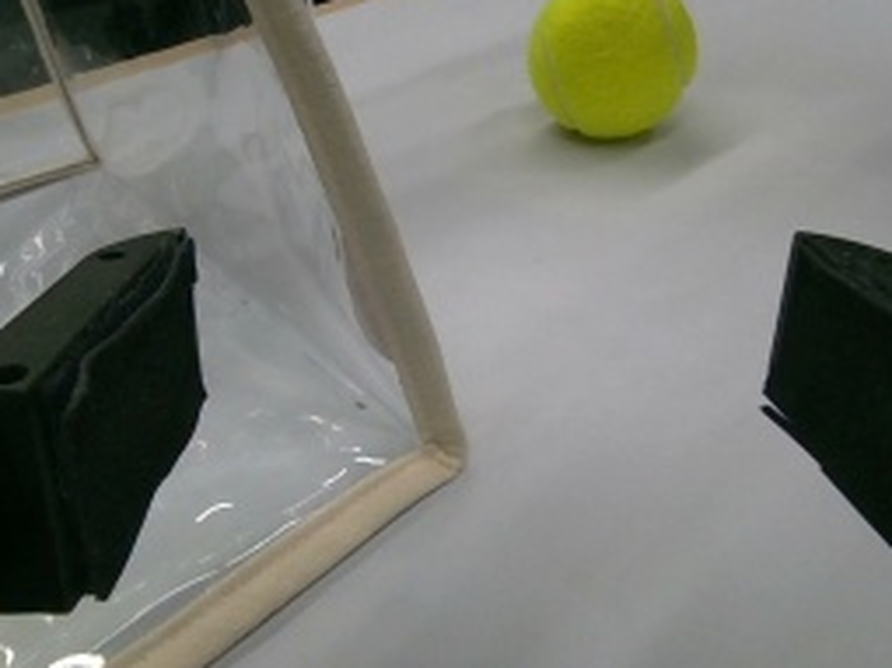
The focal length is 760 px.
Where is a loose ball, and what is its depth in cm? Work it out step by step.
Position in the image: (613, 50)
Edges: (535, 93), (691, 15)
Size in pixels = sqrt((691 - 535)^2 + (93 - 15)^2) = 174 px
True size ≈ 6.6 cm
Distance = focal length * true size / size in pixels = 760 * 6.6 / 174 = 28.8 cm
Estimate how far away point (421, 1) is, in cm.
52.5
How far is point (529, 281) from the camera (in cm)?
24.7
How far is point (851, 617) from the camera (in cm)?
14.7
